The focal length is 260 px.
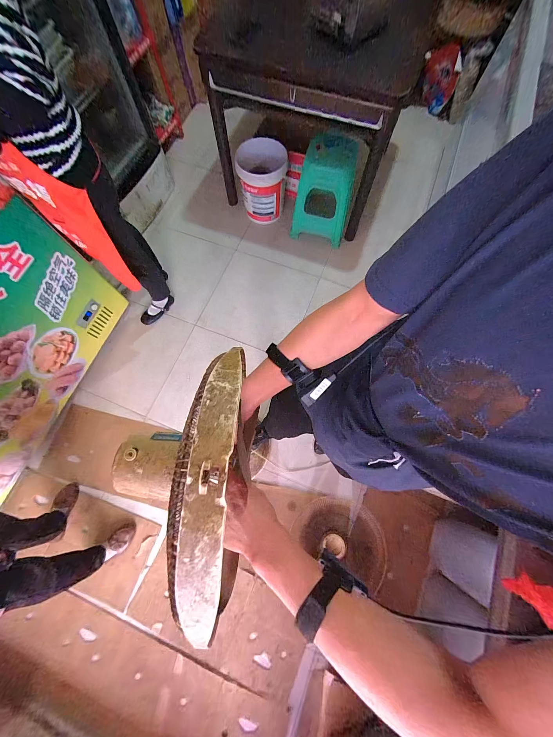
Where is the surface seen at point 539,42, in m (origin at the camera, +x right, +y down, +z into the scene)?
(0.999, -1.242, 0.989)

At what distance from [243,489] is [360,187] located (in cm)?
161.7

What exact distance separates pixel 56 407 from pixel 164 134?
180.7 centimetres

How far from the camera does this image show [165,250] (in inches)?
63.65

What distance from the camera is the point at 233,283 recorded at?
1576 mm

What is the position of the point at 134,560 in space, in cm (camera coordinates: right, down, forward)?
(-63.8, 86.2, 117.0)

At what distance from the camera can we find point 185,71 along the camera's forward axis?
1.76 meters

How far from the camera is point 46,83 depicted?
57.6 centimetres

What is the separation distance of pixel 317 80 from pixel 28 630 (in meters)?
2.46

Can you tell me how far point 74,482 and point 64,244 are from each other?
108.7 centimetres

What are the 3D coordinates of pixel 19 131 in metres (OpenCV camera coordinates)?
(-0.672, -0.620, 0.681)

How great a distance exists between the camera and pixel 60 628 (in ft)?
3.65

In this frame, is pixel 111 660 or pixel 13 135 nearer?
pixel 13 135

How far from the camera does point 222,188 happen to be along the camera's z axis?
149.8cm

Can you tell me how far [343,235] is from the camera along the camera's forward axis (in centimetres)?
169.5

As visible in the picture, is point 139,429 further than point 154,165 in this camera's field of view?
No

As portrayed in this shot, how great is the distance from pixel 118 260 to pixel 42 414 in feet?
2.68

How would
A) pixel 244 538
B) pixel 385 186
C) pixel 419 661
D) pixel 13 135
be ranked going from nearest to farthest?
1. pixel 419 661
2. pixel 244 538
3. pixel 13 135
4. pixel 385 186

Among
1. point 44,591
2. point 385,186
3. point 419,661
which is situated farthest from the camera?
point 385,186

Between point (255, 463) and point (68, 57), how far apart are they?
190.9 centimetres

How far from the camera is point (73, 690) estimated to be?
1.07m

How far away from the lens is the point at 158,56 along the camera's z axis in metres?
1.51

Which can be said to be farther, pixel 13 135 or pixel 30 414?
pixel 30 414
